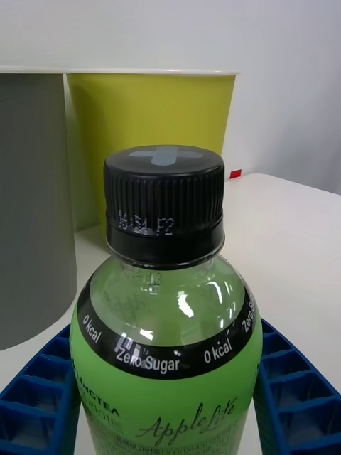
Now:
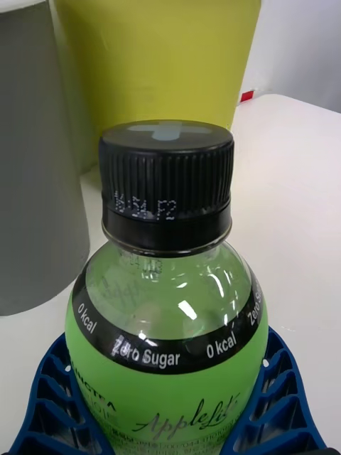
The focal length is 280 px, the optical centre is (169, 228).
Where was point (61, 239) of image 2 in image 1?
[46, 273]
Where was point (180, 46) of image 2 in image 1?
[164, 114]
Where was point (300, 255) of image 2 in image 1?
[284, 305]
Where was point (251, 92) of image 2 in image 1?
[238, 171]
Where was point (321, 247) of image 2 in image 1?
[305, 297]
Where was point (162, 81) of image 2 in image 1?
[149, 140]
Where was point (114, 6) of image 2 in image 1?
[113, 84]
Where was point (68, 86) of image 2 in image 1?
[73, 152]
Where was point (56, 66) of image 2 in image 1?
[62, 121]
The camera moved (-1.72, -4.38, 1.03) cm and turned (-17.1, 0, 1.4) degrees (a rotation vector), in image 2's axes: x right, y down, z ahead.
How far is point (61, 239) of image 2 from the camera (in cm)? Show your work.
Match in image 1: (46, 273)
Lens distortion: small
With the camera's turn undone = (46, 273) rotated by (17.1, 0, -1.4) degrees = (47, 192)
Shift in y = 192 - 239 = -47 px
Pixels from centre = 192 - 228 = -36 px
Depth = (focal length · move down - pixels from centre · move ahead) / shift = (280 · (-4.38) - (-36) · 1.03) / (-47) = (-1226.4 - (-37.08)) / (-47) = -1189.32 / (-47) = 25.3 cm
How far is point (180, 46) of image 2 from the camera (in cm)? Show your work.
Match in image 1: (164, 114)
Lens distortion: small
With the camera's turn undone = (164, 114) rotated by (17.1, 0, -1.4) degrees = (159, -1)
Shift in y = -1 - 46 = -47 px
Pixels from centre = -1 - 228 = -229 px
Depth = (focal length · move down - pixels from centre · move ahead) / shift = (280 · (-4.38) - (-229) · 1.03) / (-47) = (-1226.4 - (-235.87)) / (-47) = -990.53 / (-47) = 21.1 cm
